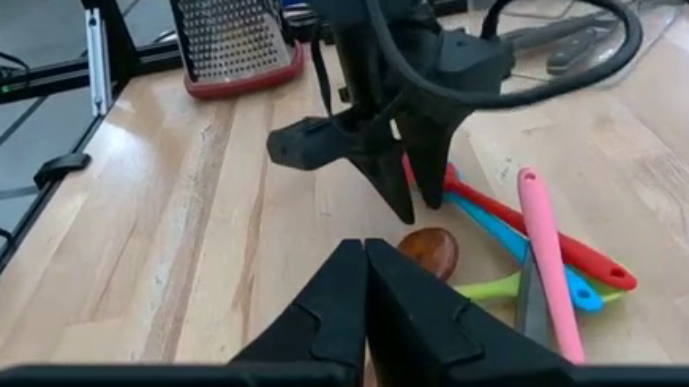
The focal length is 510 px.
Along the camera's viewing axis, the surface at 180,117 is 612 mm out.
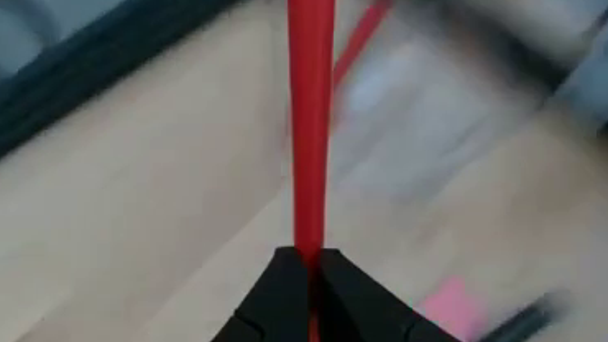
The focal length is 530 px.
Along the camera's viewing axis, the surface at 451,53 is 529 mm out.
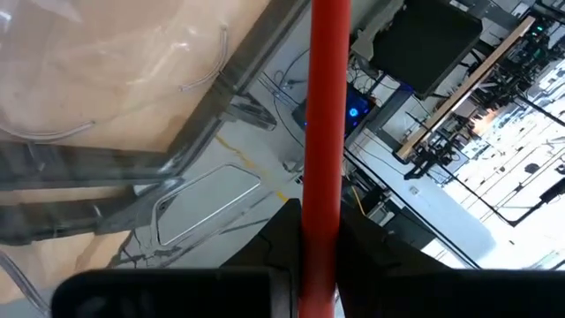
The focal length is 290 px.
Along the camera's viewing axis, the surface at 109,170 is 199 mm out.
